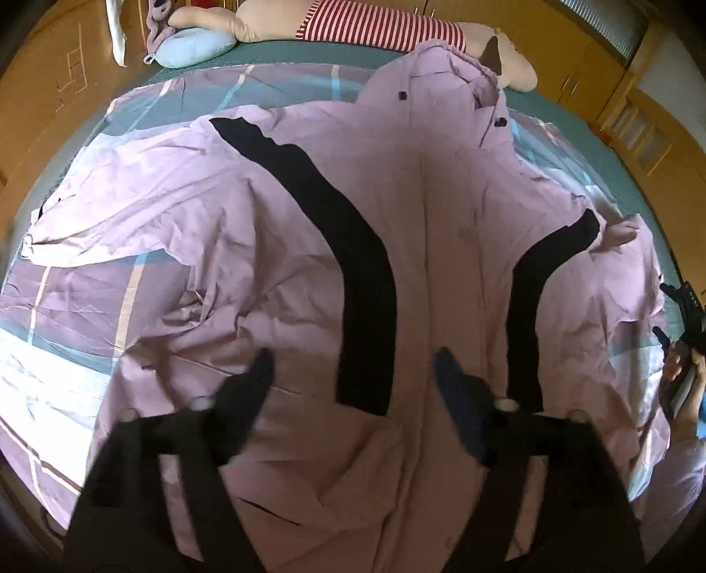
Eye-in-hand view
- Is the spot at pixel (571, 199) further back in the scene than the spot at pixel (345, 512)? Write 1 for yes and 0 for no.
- 1
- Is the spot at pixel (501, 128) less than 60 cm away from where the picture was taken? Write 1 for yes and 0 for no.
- 1
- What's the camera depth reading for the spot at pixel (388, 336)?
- 20.8 cm
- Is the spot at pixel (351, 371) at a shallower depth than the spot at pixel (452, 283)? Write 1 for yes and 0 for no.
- 1
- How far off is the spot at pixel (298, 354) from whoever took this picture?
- 18.3 cm
